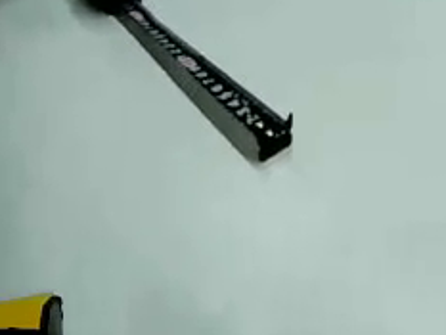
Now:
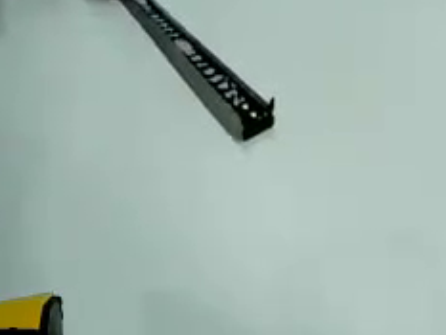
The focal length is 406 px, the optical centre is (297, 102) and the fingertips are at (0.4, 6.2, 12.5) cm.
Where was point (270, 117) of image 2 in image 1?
[288, 135]
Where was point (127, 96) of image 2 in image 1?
[127, 116]
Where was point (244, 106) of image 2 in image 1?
[258, 124]
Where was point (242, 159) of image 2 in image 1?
[255, 176]
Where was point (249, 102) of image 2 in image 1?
[264, 120]
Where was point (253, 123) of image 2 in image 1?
[270, 142]
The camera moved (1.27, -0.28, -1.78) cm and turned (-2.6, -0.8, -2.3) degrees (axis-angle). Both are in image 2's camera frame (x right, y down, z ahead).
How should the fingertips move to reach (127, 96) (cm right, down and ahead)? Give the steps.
Same point in image 1: (127, 116)
Lens distortion: too large to triangulate
Depth ≈ 27.3 cm
Right of the camera ≈ -12.2 cm
Down from the camera ≈ -0.4 cm
Offset = (right, down, depth) - fingertips = (-12.2, -0.4, 27.3) - (0.4, 6.2, 12.5) = (-12.6, -6.6, 14.8) cm
Would the fingertips close on that exact spot? no
